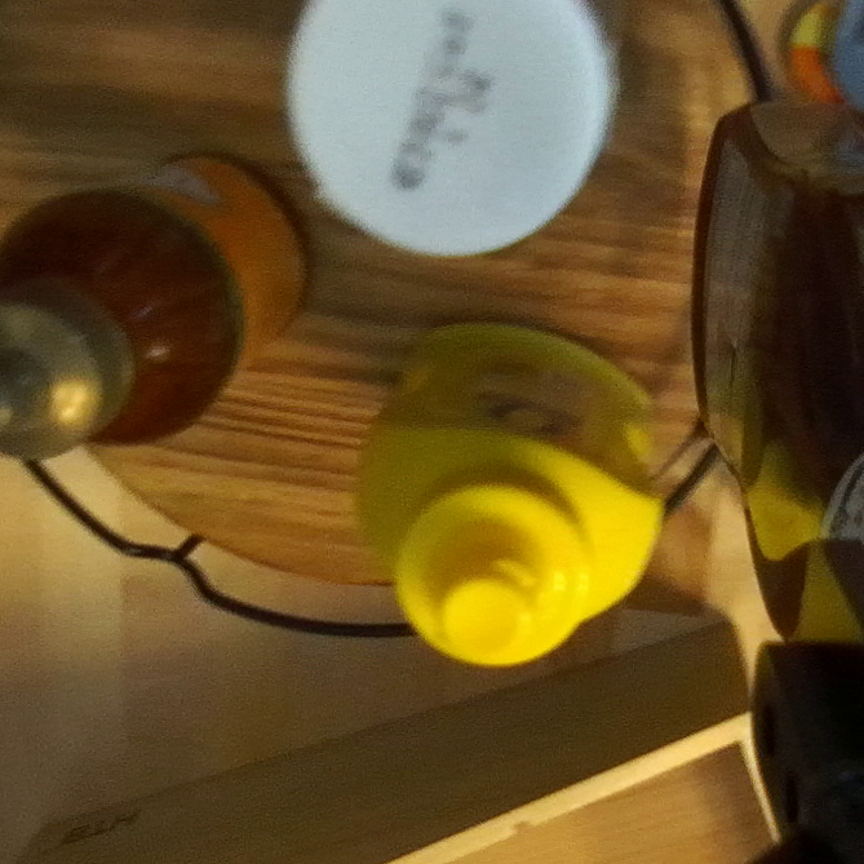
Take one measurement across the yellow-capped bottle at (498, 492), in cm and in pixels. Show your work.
True size ≈ 6.9 cm
Edge pixels: (374, 430), (646, 566)
Apparent size = sqrt((646 - 374)^2 + (566 - 430)^2) = 304 px
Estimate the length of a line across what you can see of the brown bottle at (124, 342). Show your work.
True size ≈ 5.4 cm
Edge pixels: (78, 192), (155, 439)
Apparent size = sqrt((155 - 78)^2 + (439 - 192)^2) = 259 px
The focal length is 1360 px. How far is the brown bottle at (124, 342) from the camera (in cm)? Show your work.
Depth = focal length * true size / apparent size = 1360 * 5.4 / 259 = 28.4 cm
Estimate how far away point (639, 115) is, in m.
0.37
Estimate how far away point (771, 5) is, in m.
0.39
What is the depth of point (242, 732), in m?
0.48
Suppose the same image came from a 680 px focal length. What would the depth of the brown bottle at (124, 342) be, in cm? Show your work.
Depth = focal length * true size / apparent size = 680 * 5.4 / 259 = 14.2 cm
